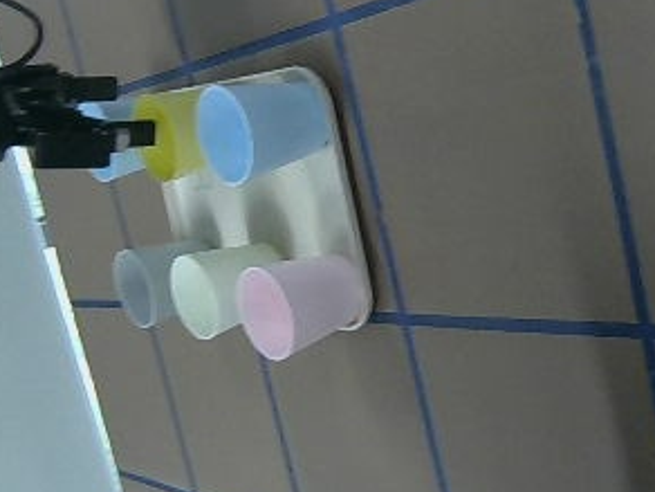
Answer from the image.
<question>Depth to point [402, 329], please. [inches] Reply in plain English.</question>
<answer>The distance from the camera to point [402, 329] is 32.8 inches.</answer>
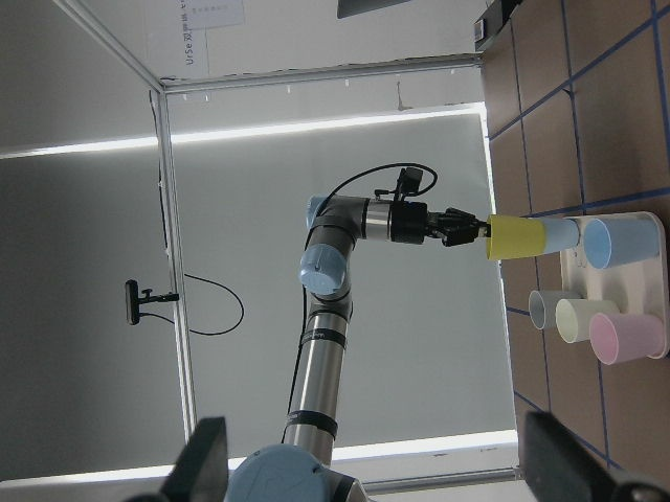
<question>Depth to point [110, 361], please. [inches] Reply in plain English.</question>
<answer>The distance from the camera to point [110, 361] is 99.5 inches.</answer>
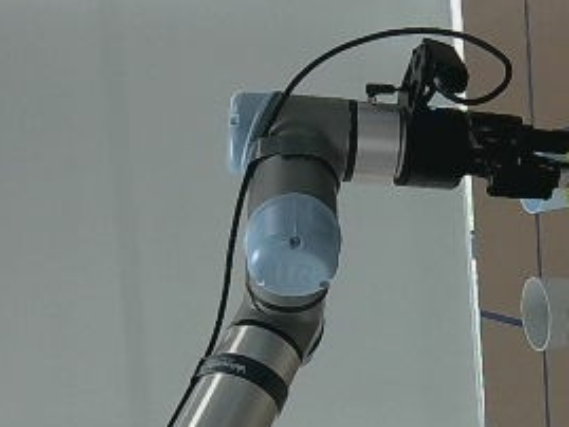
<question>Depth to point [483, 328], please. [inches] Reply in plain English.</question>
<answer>The distance from the camera to point [483, 328] is 55.7 inches.</answer>
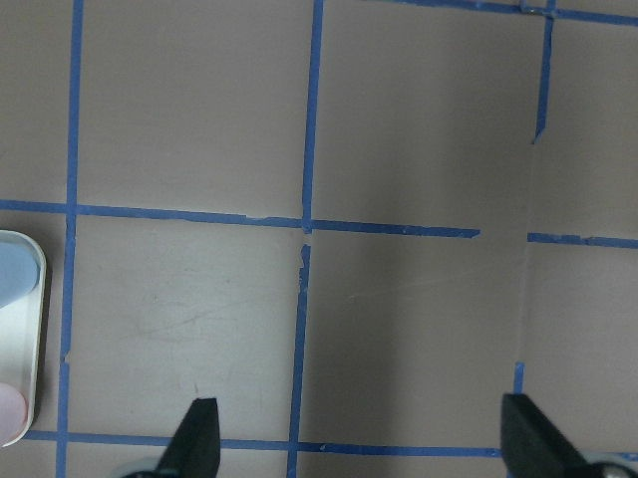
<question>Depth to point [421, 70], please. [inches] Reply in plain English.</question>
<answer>The distance from the camera to point [421, 70] is 19.1 inches.</answer>
